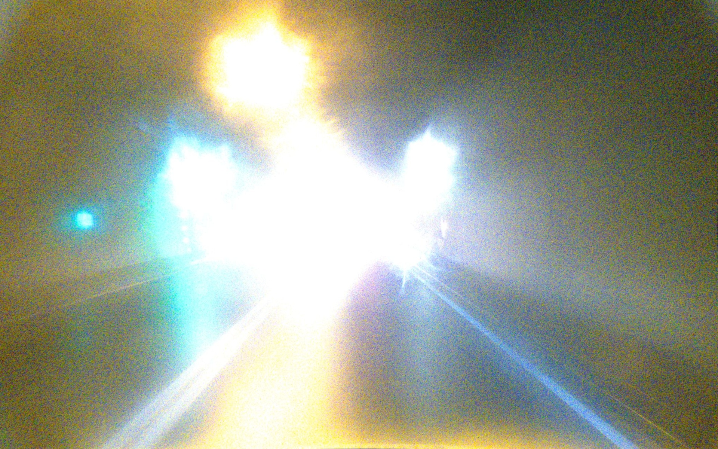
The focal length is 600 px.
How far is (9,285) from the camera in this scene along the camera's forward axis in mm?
11621

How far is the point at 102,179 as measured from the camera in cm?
1622

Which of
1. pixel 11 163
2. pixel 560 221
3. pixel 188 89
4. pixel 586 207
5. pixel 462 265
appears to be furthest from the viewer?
pixel 462 265

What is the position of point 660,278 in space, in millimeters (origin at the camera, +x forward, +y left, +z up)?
(7225, -3545, -653)

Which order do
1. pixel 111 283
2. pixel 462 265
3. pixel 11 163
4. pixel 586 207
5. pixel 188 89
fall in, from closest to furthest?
pixel 586 207 → pixel 11 163 → pixel 111 283 → pixel 188 89 → pixel 462 265

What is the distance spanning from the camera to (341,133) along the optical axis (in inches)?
1021

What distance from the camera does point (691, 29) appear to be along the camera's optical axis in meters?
6.35

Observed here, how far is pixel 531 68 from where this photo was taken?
11.1 metres

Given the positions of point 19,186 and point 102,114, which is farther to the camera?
point 102,114

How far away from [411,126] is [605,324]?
647 inches

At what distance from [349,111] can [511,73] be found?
8939 millimetres

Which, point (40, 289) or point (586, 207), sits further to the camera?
point (40, 289)

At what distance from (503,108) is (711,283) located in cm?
793

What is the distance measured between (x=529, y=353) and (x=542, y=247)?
4.94 metres

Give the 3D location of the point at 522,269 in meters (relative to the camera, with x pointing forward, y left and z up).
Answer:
(12.83, -3.36, -0.98)

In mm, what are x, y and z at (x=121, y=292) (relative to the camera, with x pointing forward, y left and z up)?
(13125, 5290, -1493)

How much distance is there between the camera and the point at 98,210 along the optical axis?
16.2 m

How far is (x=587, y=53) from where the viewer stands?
884cm

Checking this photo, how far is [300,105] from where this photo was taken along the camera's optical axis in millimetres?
19529

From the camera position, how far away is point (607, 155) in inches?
348

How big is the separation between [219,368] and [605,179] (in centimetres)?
611

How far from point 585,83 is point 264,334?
233 inches

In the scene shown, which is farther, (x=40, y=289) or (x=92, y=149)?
(x=92, y=149)
